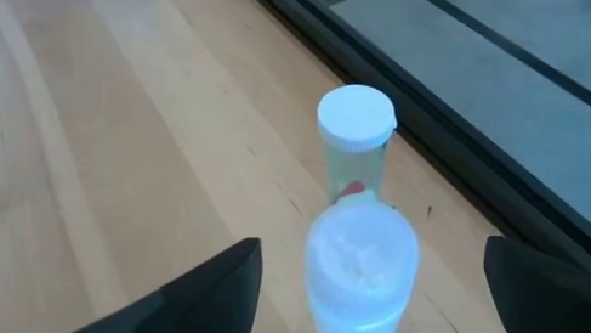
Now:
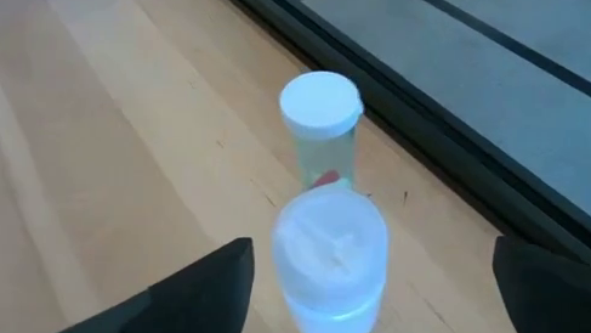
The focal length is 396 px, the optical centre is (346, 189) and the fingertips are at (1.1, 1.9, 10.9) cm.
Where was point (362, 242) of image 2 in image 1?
[391, 256]
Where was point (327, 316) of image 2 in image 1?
[351, 326]
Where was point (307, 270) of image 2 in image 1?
[337, 281]
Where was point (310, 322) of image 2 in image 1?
[333, 330]
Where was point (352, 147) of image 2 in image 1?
[383, 161]
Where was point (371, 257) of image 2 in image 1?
[400, 272]
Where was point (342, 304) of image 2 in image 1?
[367, 315]
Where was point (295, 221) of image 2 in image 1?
[327, 232]
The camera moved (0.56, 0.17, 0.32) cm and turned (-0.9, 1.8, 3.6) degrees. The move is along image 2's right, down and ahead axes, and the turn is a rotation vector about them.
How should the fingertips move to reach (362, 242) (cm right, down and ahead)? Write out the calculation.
Same point in image 1: (391, 256)
Lens distortion: small
With the camera's turn undone = (391, 256) rotated by (0.9, -1.8, -3.6) degrees = (382, 247)
Parallax in x = 382 - 362 = 20 px
Pixels from centre = 382 - 346 = 36 px
Depth = (focal length × move right - pixels from centre × move ahead) / parallax = (396 × 0.56 - 36 × 0.32) / 20 = (221.76 - 11.52) / 20 = 210.24 / 20 = 10.5 cm
Right of the camera = (x - centre x) × depth / focal length = (362 - 346) × 10.5 / 396 = 0.4 cm
Down from the camera = (y - centre y) × depth / focal length = (242 - 189) × 10.5 / 396 = 1.4 cm
Offset = (right, down, depth) - fingertips = (0.4, 1.4, 10.5) - (1.1, 1.9, 10.9) = (-0.7, -0.5, -0.4) cm
Between the fingers? yes
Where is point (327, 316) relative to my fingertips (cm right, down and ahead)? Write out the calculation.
Same point in image 1: (351, 326)
Lens distortion: small
With the camera's turn undone = (351, 326) rotated by (0.9, -1.8, -3.6) degrees = (347, 319)
Parallax in x = 347 - 327 = 20 px
Pixels from centre = 347 - 346 = 1 px
Depth = (focal length × move right - pixels from centre × move ahead) / parallax = (396 × 0.56 - 1 × 0.32) / 20 = (221.76 - 0.32) / 20 = 221.44 / 20 = 11.1 cm
Right of the camera = (x - centre x) × depth / focal length = (327 - 346) × 11.1 / 396 = -0.5 cm
Down from the camera = (y - centre y) × depth / focal length = (316 - 189) × 11.1 / 396 = 3.6 cm
Offset = (right, down, depth) - fingertips = (-0.5, 3.6, 11.1) - (1.1, 1.9, 10.9) = (-1.6, 1.7, 0.2) cm
Between the fingers? maybe
